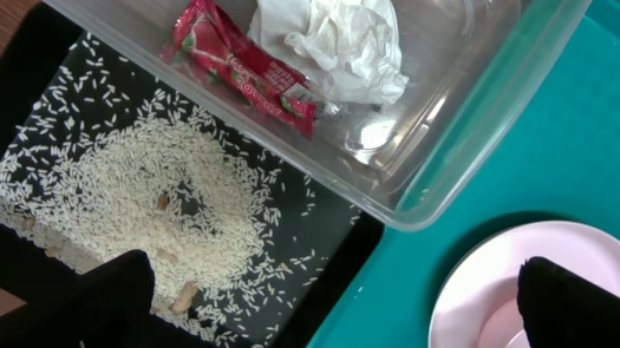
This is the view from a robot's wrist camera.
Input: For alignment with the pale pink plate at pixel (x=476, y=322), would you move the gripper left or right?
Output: right
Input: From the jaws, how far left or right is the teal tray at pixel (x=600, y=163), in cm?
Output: right: 21 cm
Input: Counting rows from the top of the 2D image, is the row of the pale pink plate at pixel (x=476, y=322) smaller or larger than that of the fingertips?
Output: larger
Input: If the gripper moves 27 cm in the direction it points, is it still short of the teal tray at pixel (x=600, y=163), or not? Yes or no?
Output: no
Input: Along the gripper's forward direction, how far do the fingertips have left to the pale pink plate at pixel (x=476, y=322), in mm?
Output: 142 mm
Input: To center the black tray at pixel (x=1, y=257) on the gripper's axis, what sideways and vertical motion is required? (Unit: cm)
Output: left: 25 cm / down: 14 cm
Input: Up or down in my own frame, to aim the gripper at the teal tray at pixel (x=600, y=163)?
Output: down
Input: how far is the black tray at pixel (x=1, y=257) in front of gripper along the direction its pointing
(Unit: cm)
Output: 14 cm
